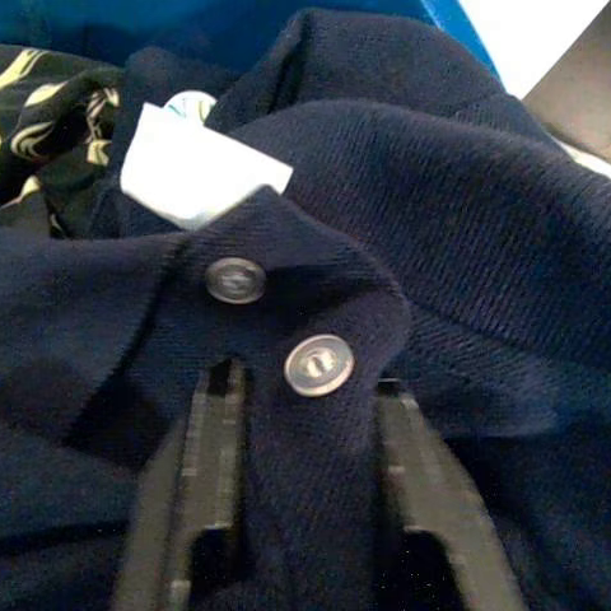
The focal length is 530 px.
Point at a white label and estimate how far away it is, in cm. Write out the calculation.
Location: (189, 172)
Edge pixels: (178, 224), (220, 135)
Size in pixels = √((220 − 178)² + (224 − 135)²) = 98 px
Real size ≈ 1.8 cm
Distance from the camera = focal length × real size / size in pixels = 530 × 1.8 / 98 = 9.7 cm
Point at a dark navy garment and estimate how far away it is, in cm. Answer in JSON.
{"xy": [483, 270], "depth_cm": 8.6}
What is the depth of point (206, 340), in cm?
9.6
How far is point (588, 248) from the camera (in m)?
0.078
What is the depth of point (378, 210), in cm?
9.3
